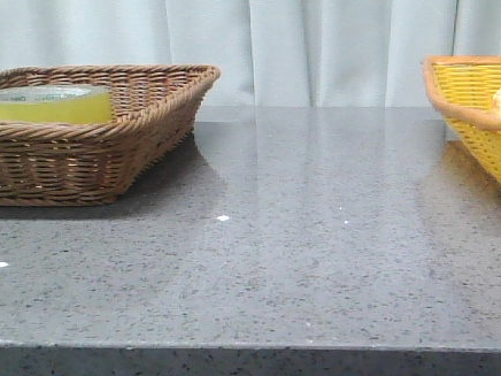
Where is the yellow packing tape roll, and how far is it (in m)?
(36, 104), 0.525 m
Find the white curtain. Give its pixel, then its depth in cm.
(267, 48), 79.8 cm
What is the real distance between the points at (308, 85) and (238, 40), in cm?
11.6
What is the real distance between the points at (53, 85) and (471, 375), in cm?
62.1
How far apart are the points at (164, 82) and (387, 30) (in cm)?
34.3
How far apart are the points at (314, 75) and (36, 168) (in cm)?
53.5
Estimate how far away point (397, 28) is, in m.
0.802
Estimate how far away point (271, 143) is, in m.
0.854
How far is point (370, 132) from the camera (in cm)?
86.4
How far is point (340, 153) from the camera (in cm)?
85.8
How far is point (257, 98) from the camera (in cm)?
83.6
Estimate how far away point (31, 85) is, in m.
0.655
